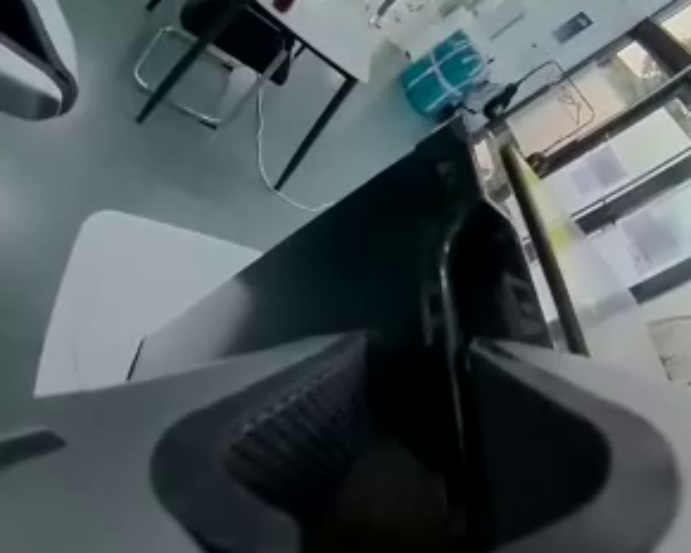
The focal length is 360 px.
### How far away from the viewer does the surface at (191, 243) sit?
About 58 cm from the camera.

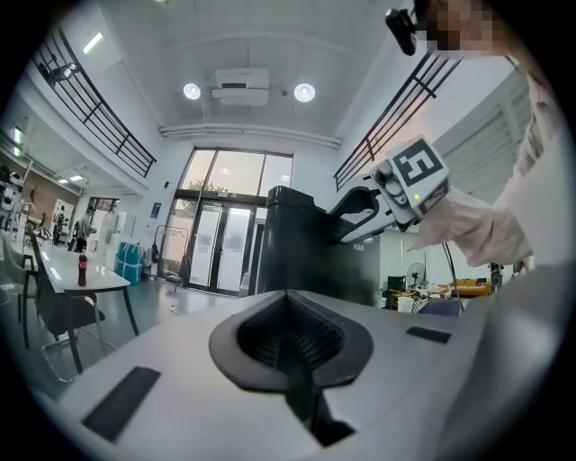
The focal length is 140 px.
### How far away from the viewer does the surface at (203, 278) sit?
About 316 cm from the camera.

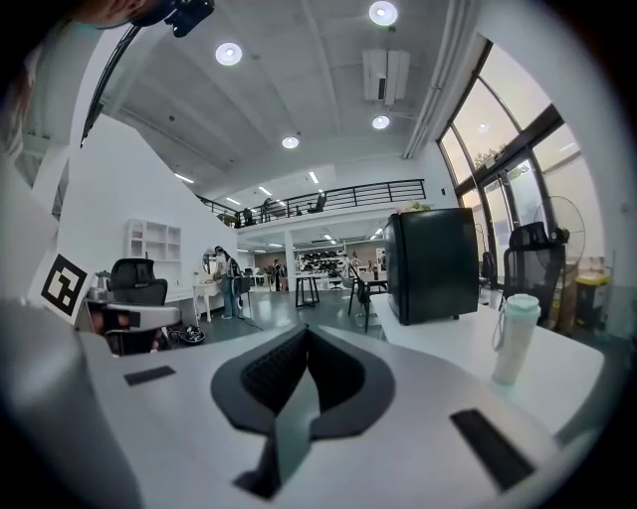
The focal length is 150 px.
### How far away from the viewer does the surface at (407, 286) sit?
About 56 cm from the camera.

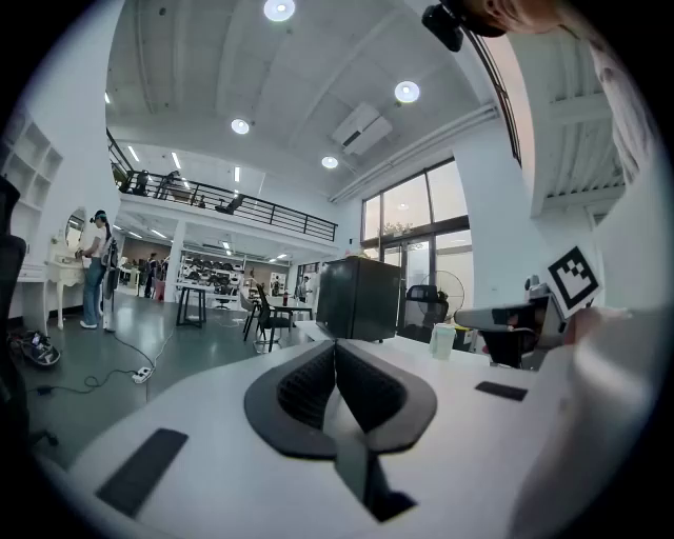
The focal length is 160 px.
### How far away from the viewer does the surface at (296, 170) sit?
About 559 cm from the camera.

